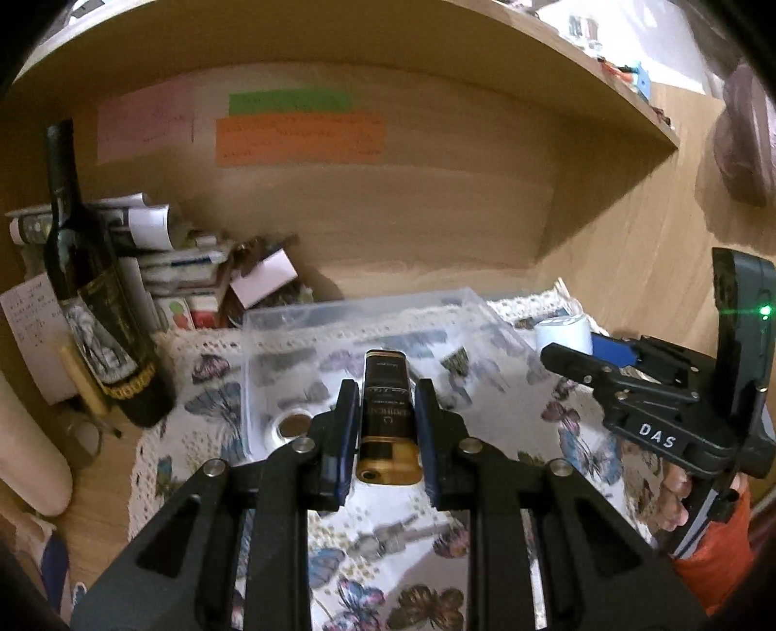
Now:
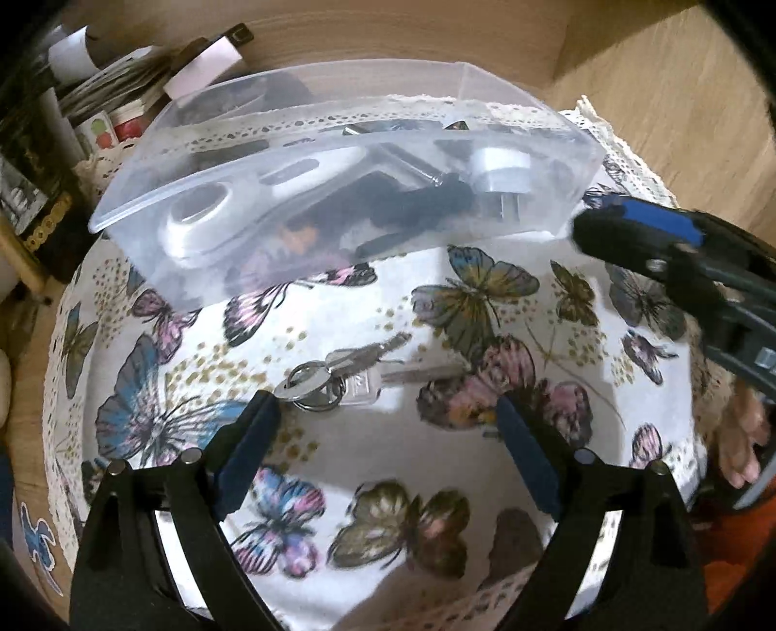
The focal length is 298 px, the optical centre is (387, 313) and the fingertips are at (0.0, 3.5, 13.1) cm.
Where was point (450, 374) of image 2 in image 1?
[449, 530]
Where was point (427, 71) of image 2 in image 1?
[436, 295]
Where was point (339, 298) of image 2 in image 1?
[386, 491]
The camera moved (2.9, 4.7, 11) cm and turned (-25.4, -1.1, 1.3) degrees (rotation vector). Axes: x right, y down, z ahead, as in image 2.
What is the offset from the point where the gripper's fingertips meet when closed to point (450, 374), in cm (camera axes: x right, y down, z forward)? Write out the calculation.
Same point in image 1: (449, 530)
Lens distortion: too large to triangulate
Estimated depth ≈ 12.8 cm
Right of the camera = (x - centre x) × depth / focal length = (450 - 387) × 12.8 / 298 = 2.7 cm
Down from the camera = (y - centre y) × depth / focal length = (374 - 313) × 12.8 / 298 = 2.6 cm
Offset = (right, down, depth) - fingertips = (2.7, 2.6, 12.8) - (0.0, 3.5, 13.1) = (2.7, -0.9, -0.3) cm
Between the fingers? maybe
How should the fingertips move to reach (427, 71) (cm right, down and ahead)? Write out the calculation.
Same point in image 1: (436, 295)
Lens distortion: too large to triangulate
Estimated depth ≈ 19.8 cm
Right of the camera ≈ 3.5 cm
Down from the camera ≈ -21.4 cm
Offset = (right, down, depth) - fingertips = (3.5, -21.4, 19.8) - (0.0, 3.5, 13.1) = (3.5, -24.9, 6.7) cm
Between the fingers? no
